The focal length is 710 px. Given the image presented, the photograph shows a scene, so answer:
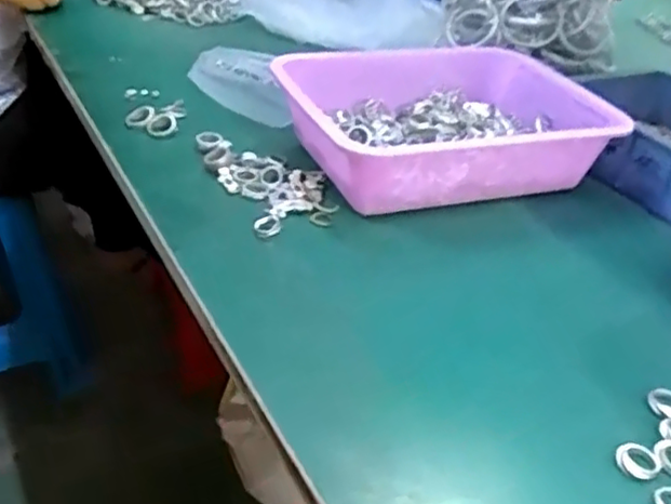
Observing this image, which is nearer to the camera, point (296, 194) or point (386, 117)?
point (296, 194)

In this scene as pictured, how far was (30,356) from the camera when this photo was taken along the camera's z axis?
121.2 cm

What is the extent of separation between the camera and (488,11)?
849 millimetres

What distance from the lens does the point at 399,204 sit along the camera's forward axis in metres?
0.623

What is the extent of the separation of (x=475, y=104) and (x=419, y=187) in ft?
0.593

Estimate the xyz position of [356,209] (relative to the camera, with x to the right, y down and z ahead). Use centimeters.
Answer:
(1.8, -3.7, 61.3)

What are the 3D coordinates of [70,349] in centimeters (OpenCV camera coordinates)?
(-46.0, 17.0, 122.2)

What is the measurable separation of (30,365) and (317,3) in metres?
0.776

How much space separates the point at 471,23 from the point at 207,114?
14.19 inches

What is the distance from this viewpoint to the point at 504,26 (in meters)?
0.835

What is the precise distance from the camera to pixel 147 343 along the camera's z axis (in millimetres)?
1235

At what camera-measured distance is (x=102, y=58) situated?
2.794 ft

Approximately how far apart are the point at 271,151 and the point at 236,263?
19.2 centimetres

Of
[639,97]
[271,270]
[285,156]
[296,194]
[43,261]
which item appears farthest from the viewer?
[43,261]

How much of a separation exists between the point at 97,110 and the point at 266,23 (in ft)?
1.011

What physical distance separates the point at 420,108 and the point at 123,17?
455 mm

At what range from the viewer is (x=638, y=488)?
1.345 feet

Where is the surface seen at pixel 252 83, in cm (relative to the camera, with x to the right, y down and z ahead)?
(-9.5, -19.2, 80.7)

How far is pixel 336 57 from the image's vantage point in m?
0.726

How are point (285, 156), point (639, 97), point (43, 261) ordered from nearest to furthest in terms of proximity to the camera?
point (285, 156) < point (639, 97) < point (43, 261)

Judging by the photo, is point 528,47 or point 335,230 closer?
point 335,230

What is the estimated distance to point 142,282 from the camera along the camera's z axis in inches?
51.98

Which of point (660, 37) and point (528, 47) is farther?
point (660, 37)
